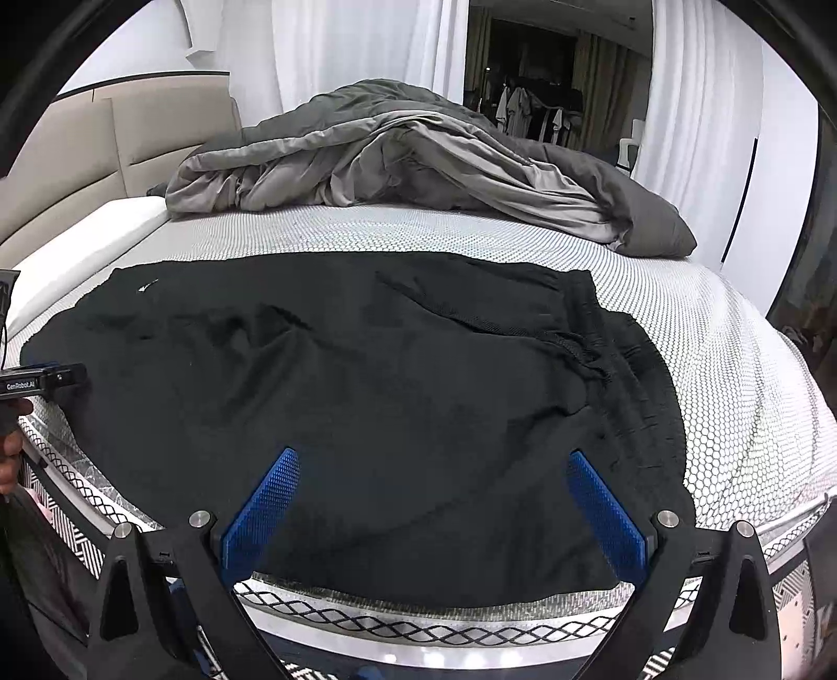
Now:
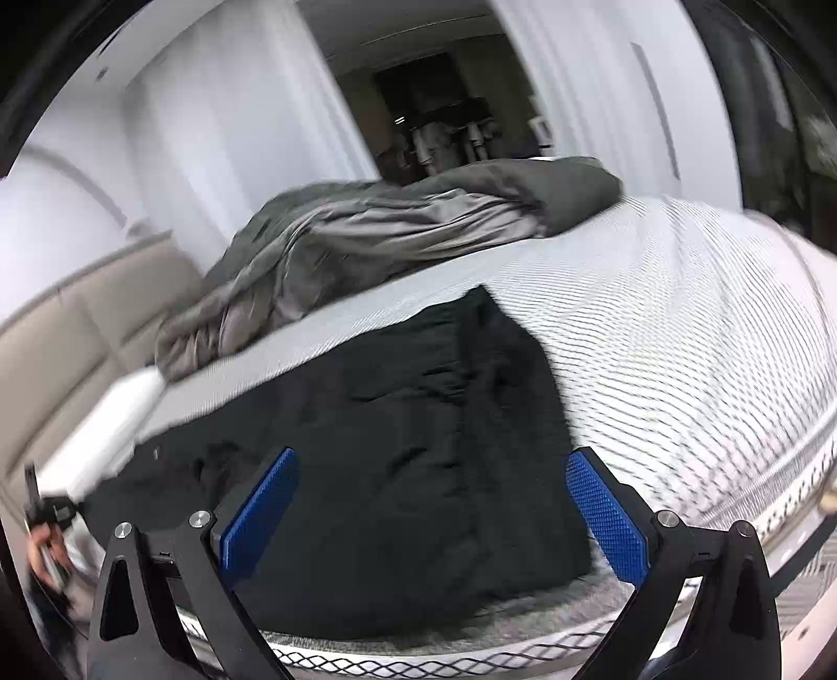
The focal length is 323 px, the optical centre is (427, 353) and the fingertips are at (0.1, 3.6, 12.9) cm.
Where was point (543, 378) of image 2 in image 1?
[663, 389]
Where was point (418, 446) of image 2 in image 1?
[561, 407]
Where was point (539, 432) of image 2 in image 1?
[664, 435]
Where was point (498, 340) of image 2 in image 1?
[616, 333]
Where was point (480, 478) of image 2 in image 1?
[629, 458]
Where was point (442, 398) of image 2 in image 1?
[571, 366]
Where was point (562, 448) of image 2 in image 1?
[679, 454]
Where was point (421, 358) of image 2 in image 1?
[526, 312]
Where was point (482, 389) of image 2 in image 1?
[615, 374]
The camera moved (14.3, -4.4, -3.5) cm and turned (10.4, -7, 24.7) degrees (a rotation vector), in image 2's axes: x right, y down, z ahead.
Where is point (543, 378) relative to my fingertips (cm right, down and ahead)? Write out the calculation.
Same point in image 1: (663, 389)
Lens distortion: too large to triangulate
Estimated depth ≈ 22.1 cm
Right of the camera ≈ 8.3 cm
Down from the camera ≈ 1.8 cm
Offset = (right, down, depth) − fingertips = (8.3, 1.8, 22.1) − (0.1, 3.6, 12.9) = (8.2, -1.8, 9.2) cm
Between the fingers? no
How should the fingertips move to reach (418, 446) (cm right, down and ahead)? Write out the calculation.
Same point in image 1: (561, 407)
Lens distortion: small
With the camera's turn undone = (561, 407) rotated by (-10.4, 7, -24.7) degrees = (639, 396)
Disparity in x = 639 − 418 = 221 px
Pixels from centre = 639 − 427 = 212 px
Depth = (focal length × move right − pixels from centre × move ahead) ÷ disparity = (323 × 14.3 − 212 × (-3.5)) ÷ 221 = (4618.9 − (-742)) ÷ 221 = 5360.9 ÷ 221 = 24.3 cm
Right of the camera ≈ -0.7 cm
Down from the camera ≈ 7.2 cm
Offset = (right, down, depth) − fingertips = (-0.7, 7.2, 24.3) − (0.1, 3.6, 12.9) = (-0.8, 3.6, 11.4) cm
Between the fingers? no
